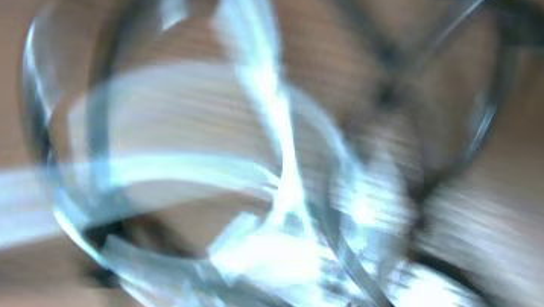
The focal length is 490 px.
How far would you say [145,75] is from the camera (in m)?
0.194

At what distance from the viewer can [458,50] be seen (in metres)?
0.140

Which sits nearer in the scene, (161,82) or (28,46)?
(161,82)

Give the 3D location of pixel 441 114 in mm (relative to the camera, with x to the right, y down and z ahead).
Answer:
(51, -12, 144)

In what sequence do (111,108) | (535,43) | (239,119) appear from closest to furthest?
1. (535,43)
2. (239,119)
3. (111,108)

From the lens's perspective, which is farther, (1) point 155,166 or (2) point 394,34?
(1) point 155,166

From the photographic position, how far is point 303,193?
0.547ft

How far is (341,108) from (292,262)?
0.183ft

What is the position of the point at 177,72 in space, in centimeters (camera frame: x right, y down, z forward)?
(-3.4, -2.9, 18.7)

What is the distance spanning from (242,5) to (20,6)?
0.107 metres

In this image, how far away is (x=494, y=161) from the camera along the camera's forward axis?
0.138 m

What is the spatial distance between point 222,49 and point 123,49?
44 mm

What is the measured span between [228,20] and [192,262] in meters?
0.090

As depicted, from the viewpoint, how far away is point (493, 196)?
13.8 cm

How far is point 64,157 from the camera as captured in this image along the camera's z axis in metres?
0.218

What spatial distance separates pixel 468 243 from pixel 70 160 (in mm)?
163

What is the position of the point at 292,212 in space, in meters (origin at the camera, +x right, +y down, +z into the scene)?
(0.007, 0.020, 0.169)

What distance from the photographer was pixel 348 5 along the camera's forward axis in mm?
155

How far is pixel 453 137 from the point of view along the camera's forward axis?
143 millimetres

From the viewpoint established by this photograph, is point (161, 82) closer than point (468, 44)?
No

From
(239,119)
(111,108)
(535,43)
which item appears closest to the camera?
(535,43)

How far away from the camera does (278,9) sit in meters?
0.166

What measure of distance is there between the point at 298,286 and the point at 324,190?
0.117ft
